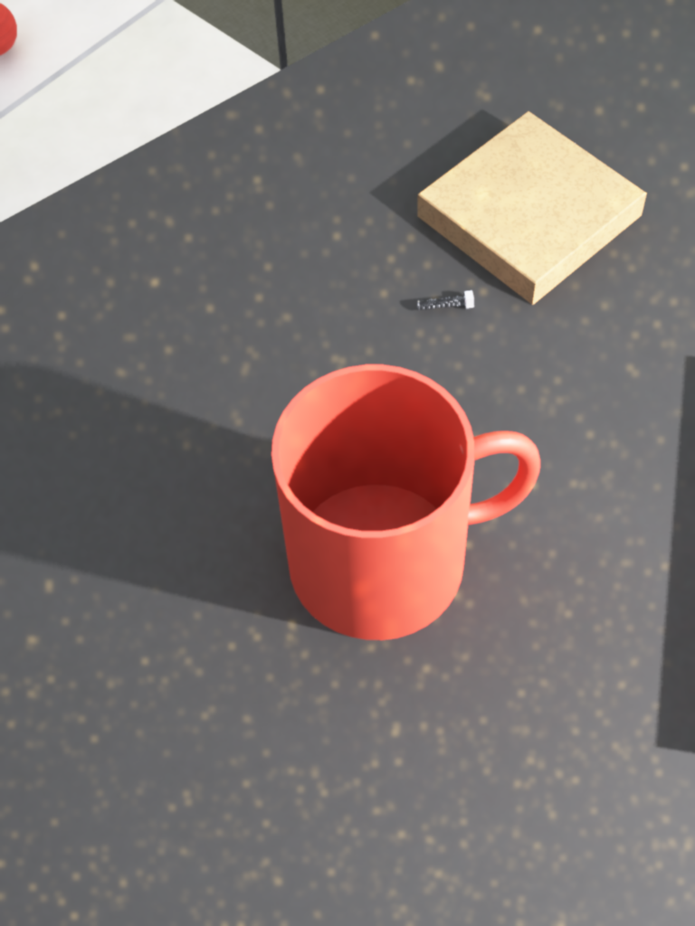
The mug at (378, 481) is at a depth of 0.703 m.
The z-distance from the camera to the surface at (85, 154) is 1.732 m.
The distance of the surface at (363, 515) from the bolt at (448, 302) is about 0.144 m.
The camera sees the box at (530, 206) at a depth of 0.779 m.
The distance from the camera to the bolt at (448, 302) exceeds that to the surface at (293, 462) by 0.125 m.
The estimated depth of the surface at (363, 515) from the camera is 0.697 m.
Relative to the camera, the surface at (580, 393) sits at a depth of 0.737 m.
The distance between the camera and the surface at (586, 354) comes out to 0.750 m.
